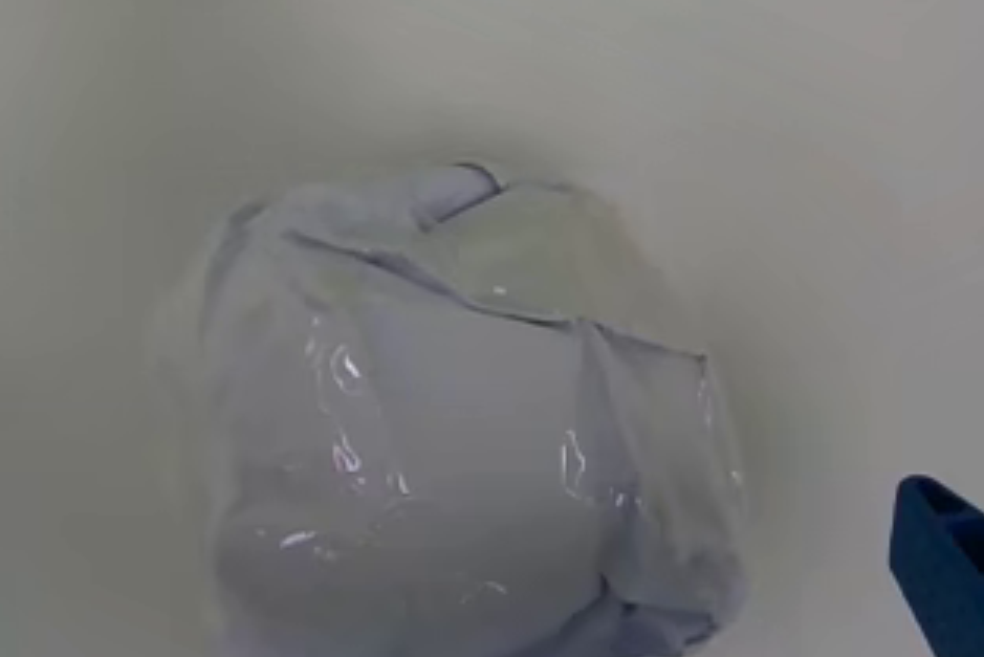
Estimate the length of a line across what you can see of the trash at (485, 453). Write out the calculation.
True size ≈ 6.1 cm
Edge pixels: (210, 513), (720, 403)
Apparent size = √((720 − 210)² + (513 − 403)²) = 522 px
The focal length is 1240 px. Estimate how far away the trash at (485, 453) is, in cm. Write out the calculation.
Depth = focal length × true size / apparent size = 1240 × 6.1 / 522 = 14.5 cm
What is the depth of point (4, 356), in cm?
18.2
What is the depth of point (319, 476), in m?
0.132
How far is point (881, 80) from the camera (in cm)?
20.7
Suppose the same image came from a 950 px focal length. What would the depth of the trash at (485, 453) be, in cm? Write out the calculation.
Depth = focal length × true size / apparent size = 950 × 6.1 / 522 = 11.1 cm
